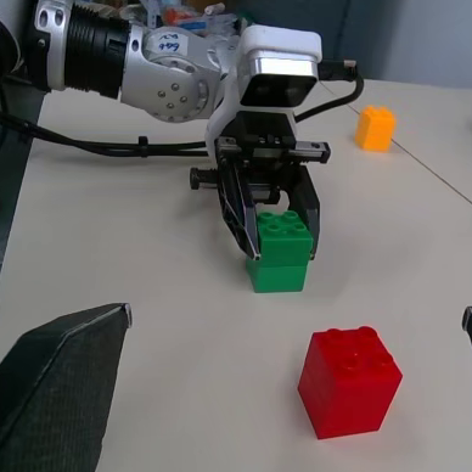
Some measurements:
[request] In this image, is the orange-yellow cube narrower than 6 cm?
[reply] yes
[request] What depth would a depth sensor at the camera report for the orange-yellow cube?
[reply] ~51.4 cm
